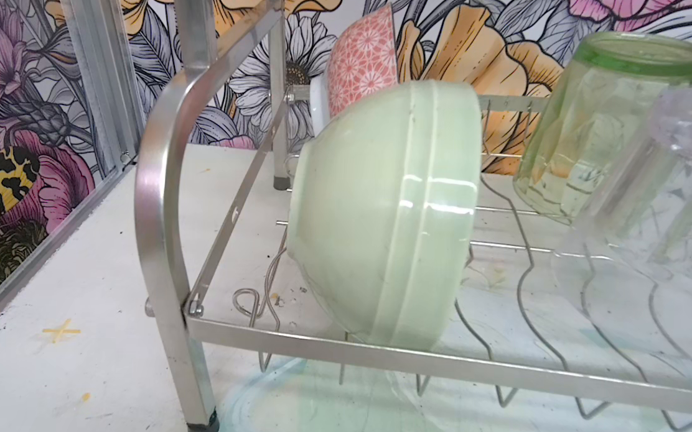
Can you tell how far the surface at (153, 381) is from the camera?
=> Along the camera's viewing axis, the surface at (153, 381) is 0.223 metres out.
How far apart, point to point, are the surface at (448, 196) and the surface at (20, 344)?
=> The 3D distance between the surface at (448, 196) and the surface at (20, 344) comes to 0.261 metres.
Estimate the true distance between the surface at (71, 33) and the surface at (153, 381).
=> The Euclidean distance from the surface at (71, 33) to the surface at (153, 381) measures 0.339 metres.
